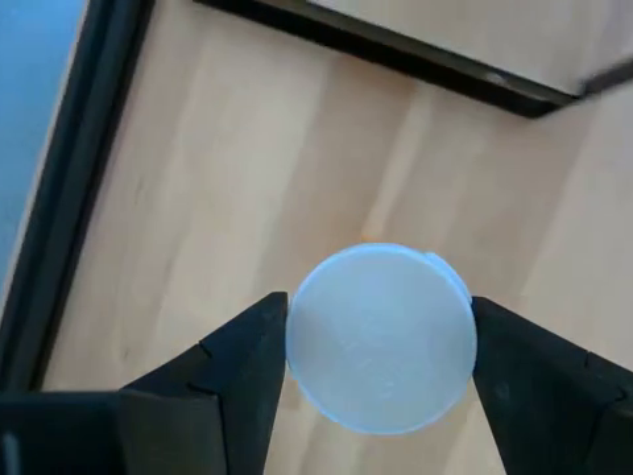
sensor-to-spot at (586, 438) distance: 6.0 cm
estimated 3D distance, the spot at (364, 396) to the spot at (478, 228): 15.7 cm
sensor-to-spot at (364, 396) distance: 9.7 cm
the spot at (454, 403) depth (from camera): 9.5 cm
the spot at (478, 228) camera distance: 22.8 cm
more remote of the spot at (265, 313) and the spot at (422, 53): The spot at (422, 53)
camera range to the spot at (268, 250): 24.0 cm
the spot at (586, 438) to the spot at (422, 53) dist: 17.0 cm
